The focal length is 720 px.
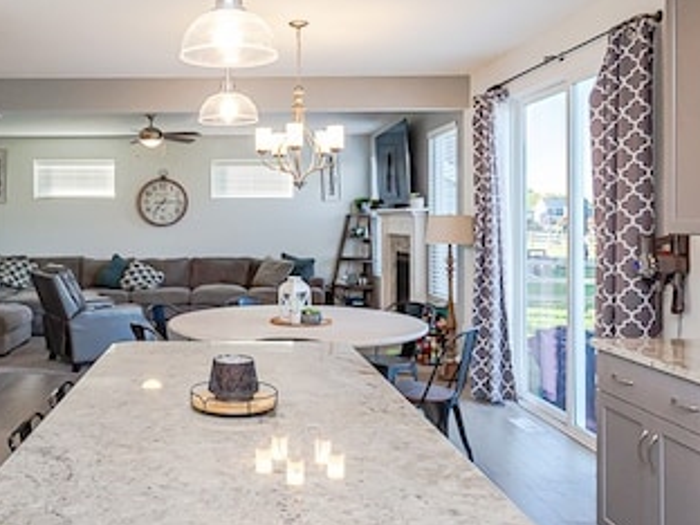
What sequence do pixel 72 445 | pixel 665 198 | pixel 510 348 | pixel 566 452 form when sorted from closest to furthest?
pixel 72 445 → pixel 665 198 → pixel 566 452 → pixel 510 348

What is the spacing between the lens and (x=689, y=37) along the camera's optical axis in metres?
2.88

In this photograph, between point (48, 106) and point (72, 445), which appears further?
point (48, 106)

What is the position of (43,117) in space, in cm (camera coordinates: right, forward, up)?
(-344, 755, 162)

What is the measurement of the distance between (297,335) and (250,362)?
200 cm

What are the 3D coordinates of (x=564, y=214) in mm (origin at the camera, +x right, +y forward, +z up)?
(1308, 4762, 314)

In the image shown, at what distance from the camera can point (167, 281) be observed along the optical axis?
8.80 m

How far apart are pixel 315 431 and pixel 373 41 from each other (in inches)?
143

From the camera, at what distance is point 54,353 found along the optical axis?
656 cm

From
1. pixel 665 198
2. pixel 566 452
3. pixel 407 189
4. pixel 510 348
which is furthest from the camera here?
pixel 407 189

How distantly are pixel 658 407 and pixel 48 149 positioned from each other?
8221mm

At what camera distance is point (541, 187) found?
514 cm

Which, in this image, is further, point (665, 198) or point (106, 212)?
point (106, 212)

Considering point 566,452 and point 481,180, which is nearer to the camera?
point 566,452

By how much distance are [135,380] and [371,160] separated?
300 inches

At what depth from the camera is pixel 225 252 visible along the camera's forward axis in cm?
933

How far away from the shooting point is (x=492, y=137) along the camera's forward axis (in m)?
5.41

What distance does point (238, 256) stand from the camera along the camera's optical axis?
30.4 ft

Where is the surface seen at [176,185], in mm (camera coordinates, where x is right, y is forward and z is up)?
(-2292, 9125, 1016)

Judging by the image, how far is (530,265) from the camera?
5.40 meters

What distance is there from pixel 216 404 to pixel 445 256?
18.1 ft

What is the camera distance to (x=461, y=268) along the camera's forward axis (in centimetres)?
625

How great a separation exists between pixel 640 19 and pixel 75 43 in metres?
3.28
